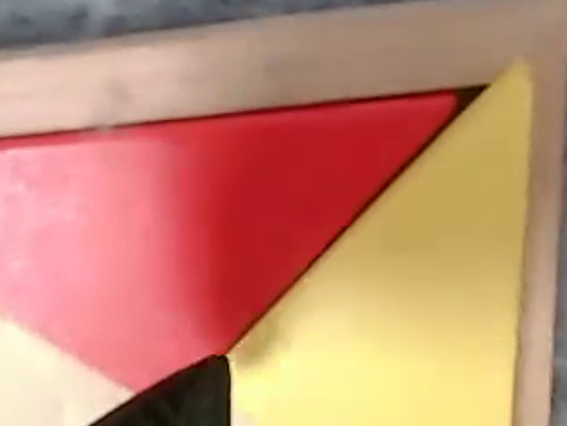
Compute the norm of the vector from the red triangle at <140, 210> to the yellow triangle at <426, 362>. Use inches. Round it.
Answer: approximately 2 inches
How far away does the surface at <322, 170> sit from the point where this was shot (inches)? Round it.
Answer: approximately 5 inches
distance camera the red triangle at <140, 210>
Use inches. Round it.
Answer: approximately 5 inches
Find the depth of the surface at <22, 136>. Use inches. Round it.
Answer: approximately 5 inches
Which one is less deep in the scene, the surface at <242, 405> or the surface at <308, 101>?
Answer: the surface at <308, 101>
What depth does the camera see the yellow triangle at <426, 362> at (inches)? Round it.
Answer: approximately 5 inches
